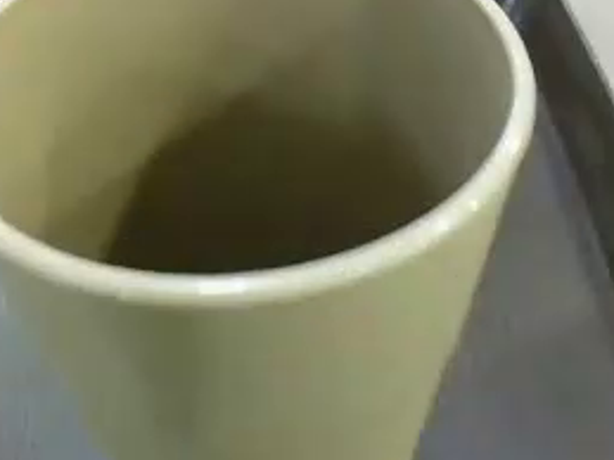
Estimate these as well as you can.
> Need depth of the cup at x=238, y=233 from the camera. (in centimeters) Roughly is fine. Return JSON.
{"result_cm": 20}
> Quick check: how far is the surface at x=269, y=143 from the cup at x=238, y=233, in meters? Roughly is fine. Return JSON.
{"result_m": 0.03}
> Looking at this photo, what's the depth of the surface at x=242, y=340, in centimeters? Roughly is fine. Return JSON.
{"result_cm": 10}
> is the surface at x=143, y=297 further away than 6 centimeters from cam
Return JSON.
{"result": true}
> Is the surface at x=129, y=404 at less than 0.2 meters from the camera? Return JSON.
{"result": true}
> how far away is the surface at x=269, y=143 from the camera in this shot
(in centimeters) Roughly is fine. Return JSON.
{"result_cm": 18}
